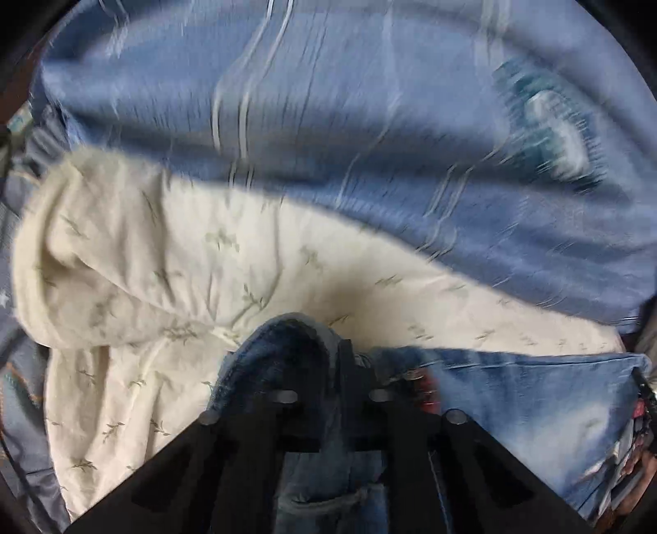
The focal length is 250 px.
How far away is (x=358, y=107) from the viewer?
0.398 ft

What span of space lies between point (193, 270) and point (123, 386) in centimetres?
11.0

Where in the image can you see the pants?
(534, 394)

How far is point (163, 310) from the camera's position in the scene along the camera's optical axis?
0.511 ft

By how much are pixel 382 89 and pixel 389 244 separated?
12.8cm

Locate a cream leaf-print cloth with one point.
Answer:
[164, 263]

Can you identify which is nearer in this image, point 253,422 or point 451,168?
point 253,422

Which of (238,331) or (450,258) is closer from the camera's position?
(238,331)

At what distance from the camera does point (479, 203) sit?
18.6 centimetres

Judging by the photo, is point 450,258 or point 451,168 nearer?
point 451,168

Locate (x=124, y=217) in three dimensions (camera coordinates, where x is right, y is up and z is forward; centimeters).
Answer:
(-13.5, 4.4, 12.3)

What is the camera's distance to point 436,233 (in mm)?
200

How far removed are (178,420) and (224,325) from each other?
0.277 ft

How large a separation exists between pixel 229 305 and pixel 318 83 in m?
0.165

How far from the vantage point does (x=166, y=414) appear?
0.140 m

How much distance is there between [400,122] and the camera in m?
0.130

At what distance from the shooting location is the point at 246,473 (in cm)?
4.6

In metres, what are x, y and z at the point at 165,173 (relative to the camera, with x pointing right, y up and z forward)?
(-0.134, 0.091, 0.163)

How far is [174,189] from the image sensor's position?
0.164 meters
